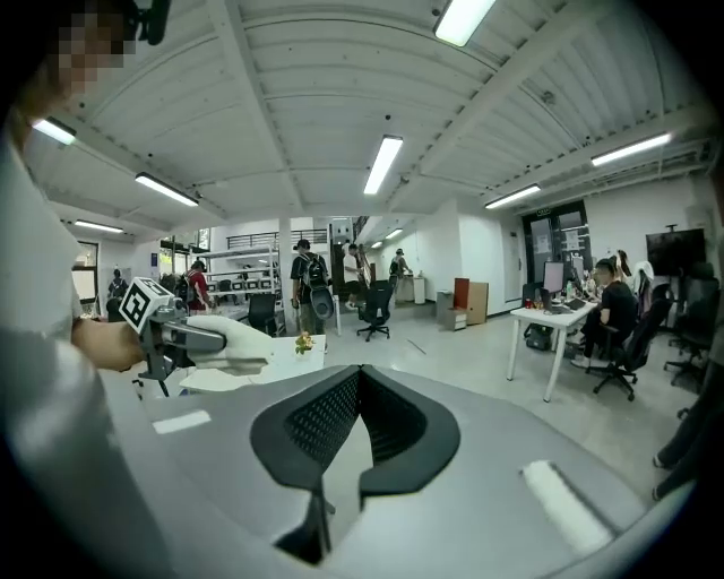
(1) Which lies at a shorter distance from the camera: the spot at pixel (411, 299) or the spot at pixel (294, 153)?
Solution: The spot at pixel (294, 153)
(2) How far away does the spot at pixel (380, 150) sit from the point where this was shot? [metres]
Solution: 1.50 m
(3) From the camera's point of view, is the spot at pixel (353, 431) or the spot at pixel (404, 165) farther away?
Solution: The spot at pixel (404, 165)
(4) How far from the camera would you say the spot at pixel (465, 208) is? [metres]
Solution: 3.32 m
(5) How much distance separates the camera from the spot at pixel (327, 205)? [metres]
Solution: 3.68 m
